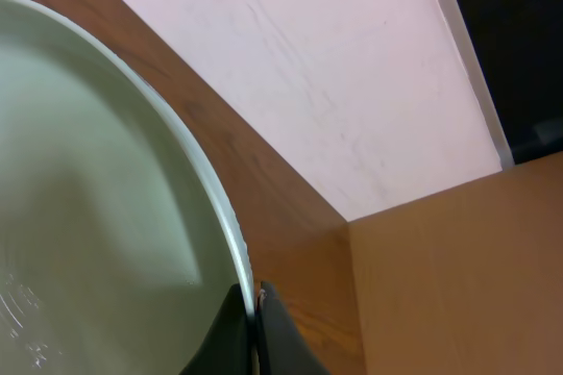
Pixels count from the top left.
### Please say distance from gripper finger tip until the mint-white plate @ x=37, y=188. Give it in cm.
About 10.3 cm.

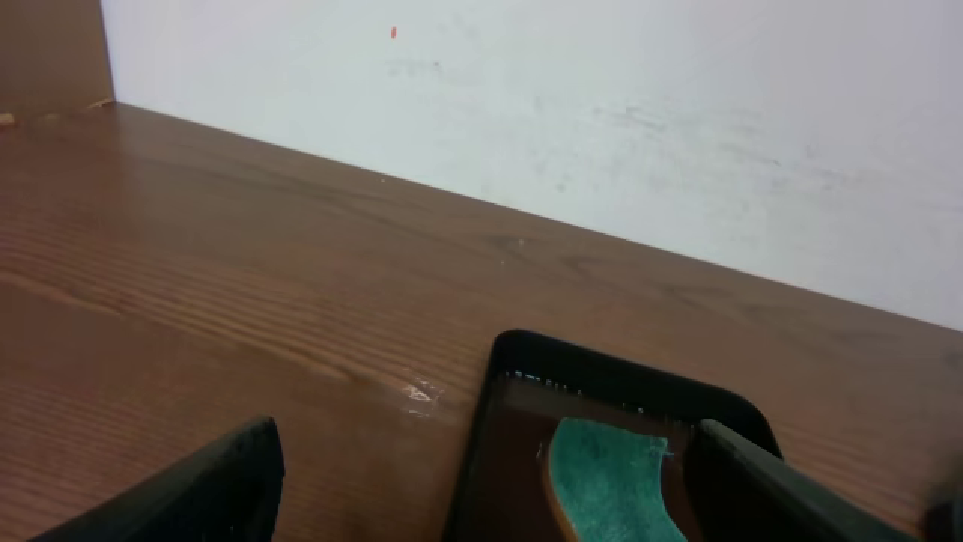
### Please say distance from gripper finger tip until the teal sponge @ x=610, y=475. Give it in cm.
About 20.4 cm.

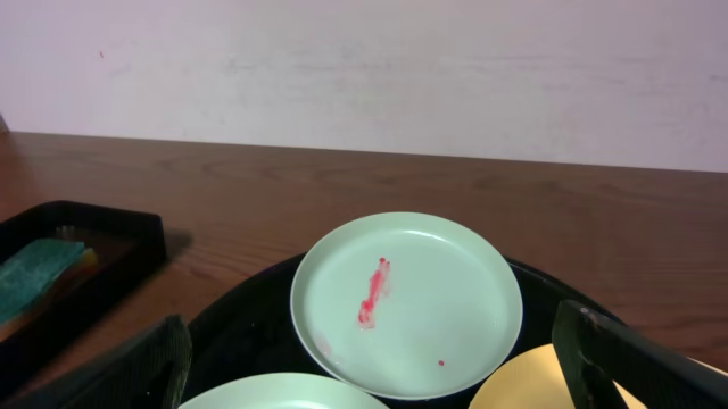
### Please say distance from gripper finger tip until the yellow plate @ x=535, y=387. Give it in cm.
About 20.8 cm.

